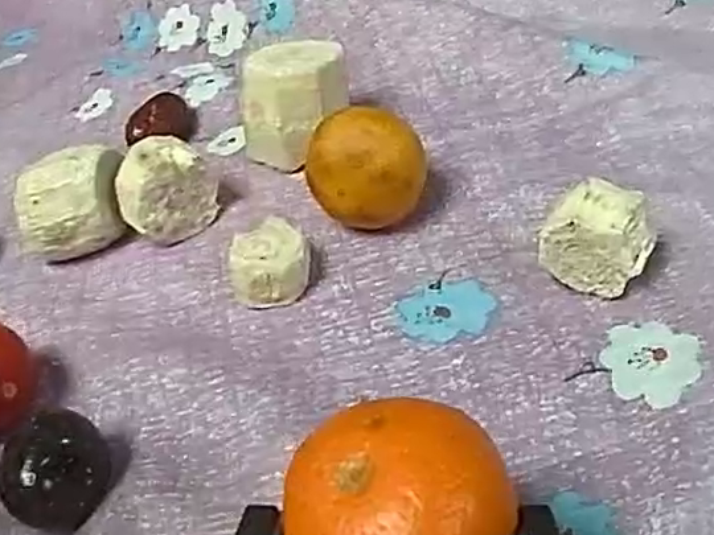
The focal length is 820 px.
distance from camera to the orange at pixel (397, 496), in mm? That's 100mm.
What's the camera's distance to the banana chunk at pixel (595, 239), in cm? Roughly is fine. Its depth is about 17cm.
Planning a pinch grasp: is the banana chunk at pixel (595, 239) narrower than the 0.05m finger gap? yes
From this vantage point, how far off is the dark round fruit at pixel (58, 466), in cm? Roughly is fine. It's 16cm away.
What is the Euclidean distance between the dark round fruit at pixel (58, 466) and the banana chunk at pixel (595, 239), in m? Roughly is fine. That's roughly 0.12m.
